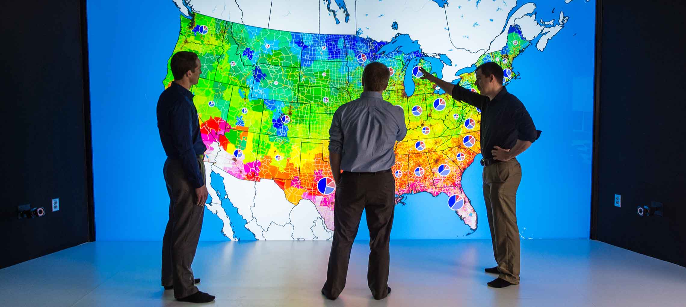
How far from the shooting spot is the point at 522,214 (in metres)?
3.86

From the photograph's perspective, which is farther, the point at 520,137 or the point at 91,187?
the point at 91,187

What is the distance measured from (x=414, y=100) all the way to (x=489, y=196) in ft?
4.00

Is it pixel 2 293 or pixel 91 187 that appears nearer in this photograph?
pixel 2 293

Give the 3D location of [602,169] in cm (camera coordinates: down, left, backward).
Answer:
(14, -231, -384)

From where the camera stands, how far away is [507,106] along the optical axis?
2654mm

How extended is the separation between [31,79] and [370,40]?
262 centimetres

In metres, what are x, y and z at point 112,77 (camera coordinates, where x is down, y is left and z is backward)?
(-0.64, 1.96, -3.66)

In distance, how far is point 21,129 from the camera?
3090 mm

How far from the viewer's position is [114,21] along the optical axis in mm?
3635

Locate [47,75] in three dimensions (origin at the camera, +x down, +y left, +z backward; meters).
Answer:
(-0.60, 2.27, -3.31)

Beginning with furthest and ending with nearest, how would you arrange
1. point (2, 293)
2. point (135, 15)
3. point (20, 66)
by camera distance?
1. point (135, 15)
2. point (20, 66)
3. point (2, 293)

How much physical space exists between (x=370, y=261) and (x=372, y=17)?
7.26 ft

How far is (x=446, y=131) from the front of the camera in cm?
378

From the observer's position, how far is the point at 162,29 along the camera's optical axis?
3.66 meters

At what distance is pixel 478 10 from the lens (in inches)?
149

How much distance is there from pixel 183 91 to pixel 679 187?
343cm

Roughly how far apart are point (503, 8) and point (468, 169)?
1446 mm

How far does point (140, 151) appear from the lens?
370 cm

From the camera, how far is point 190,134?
88.6 inches

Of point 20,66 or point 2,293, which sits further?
point 20,66

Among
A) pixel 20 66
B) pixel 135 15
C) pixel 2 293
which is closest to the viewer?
pixel 2 293

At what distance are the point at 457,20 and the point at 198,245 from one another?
9.65 ft
